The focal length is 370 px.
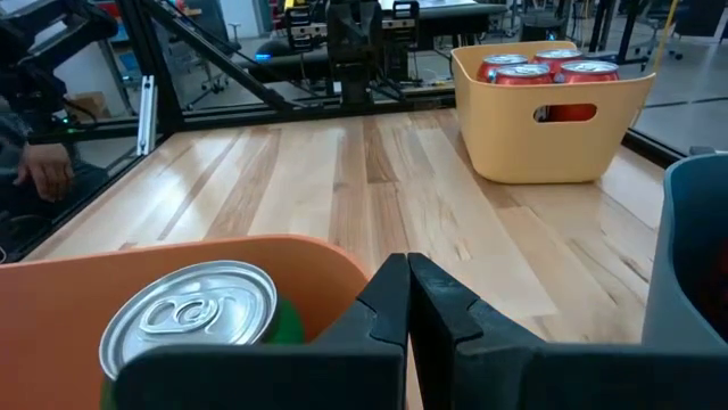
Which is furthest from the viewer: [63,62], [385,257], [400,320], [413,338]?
[63,62]

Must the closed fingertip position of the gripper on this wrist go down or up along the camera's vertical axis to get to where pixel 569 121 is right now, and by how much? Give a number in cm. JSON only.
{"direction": "up", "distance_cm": 11.1}

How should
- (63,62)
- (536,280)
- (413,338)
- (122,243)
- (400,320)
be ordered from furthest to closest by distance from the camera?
(63,62) → (122,243) → (536,280) → (413,338) → (400,320)

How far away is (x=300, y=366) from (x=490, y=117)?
393 millimetres

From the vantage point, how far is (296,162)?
54.5 cm

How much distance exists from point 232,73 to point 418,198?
461mm

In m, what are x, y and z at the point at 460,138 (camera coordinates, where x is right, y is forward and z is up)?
(0.142, 0.575, 0.108)

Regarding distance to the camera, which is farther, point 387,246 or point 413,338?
point 387,246

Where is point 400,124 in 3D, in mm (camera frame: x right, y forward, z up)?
(56, 654, 147)

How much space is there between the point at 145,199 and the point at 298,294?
0.405 meters

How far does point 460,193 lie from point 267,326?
35.0 cm

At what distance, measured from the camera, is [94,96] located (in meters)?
3.547

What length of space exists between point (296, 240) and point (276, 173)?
373 millimetres

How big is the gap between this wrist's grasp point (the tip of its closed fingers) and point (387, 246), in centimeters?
24.7

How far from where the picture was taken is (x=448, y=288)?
81 mm

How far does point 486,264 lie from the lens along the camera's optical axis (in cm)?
32.3

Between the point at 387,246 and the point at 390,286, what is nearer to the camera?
the point at 390,286

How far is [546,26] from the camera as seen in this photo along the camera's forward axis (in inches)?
172.78

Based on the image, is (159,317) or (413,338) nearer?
(413,338)

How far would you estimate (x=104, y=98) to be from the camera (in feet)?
11.930

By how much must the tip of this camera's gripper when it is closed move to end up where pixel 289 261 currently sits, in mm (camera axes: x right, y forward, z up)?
(-46, 54, -5)

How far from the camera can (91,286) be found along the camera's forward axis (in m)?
0.160

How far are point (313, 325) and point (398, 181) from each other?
31.8cm

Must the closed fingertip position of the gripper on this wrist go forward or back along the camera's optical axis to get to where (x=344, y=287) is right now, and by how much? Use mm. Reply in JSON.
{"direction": "forward", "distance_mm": 42}

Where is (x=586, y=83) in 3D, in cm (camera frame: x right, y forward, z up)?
(20.9, 35.2, 11.9)

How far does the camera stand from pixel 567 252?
32.8 cm

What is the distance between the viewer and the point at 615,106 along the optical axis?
1.194 feet
